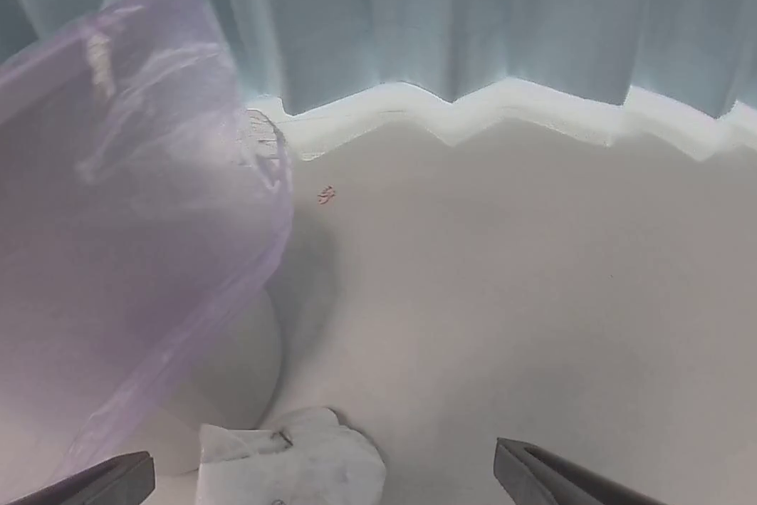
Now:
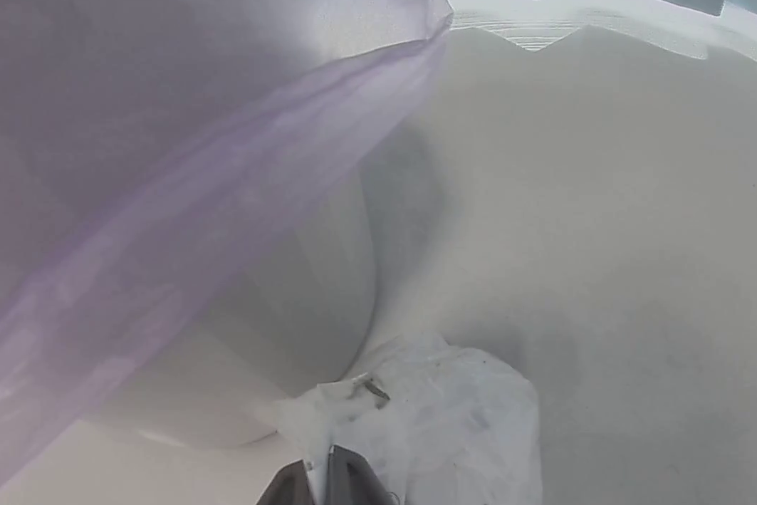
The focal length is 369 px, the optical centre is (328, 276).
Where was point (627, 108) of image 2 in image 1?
[514, 207]
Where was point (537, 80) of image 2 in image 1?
[441, 181]
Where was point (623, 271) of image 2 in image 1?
[473, 355]
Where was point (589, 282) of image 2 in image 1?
[443, 364]
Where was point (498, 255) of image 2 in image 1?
[376, 341]
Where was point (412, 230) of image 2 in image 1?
[315, 319]
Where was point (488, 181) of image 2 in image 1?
[379, 278]
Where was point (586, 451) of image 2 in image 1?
[421, 492]
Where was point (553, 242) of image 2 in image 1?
[420, 331]
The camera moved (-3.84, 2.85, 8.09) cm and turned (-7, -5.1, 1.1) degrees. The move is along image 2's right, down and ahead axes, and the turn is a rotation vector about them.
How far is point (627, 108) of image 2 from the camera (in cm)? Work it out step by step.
Same point in image 1: (514, 207)
Lens distortion: too large to triangulate
Depth ≈ 25.9 cm
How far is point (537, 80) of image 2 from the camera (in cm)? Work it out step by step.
Same point in image 1: (441, 181)
Lens distortion: too large to triangulate
Depth ≈ 31.2 cm
